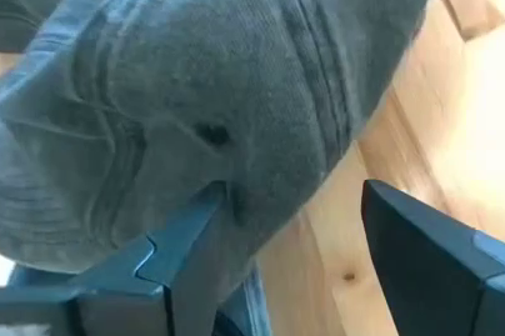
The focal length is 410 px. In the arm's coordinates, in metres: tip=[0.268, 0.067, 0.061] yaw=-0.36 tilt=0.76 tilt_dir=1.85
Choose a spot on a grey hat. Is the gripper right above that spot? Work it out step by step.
Grey hat: at (178, 73)
Where the gripper would land: (304, 204)
Offset right in the picture ~ -0.019 m
Offset up in the picture ~ 0.030 m
Picture right, in the arm's axes = (cos(yaw), sin(yaw)) = (cos(-0.36), sin(-0.36)) = (0.936, -0.352)
Picture up, in the arm's axes = (-sin(yaw), cos(yaw)) = (0.352, 0.936)
Move = offset right * picture right + offset up * picture up = -0.019 * (0.936, -0.352) + 0.030 * (0.352, 0.936) = (-0.007, 0.035) m
Target = tip + move = (0.268, 0.067) + (-0.007, 0.035) = (0.261, 0.102) m
Length of the move = sqrt((-0.007)**2 + 0.035**2) = 0.036 m
Lined up (within 0.02 m)? 0.036 >= 0.02, so no
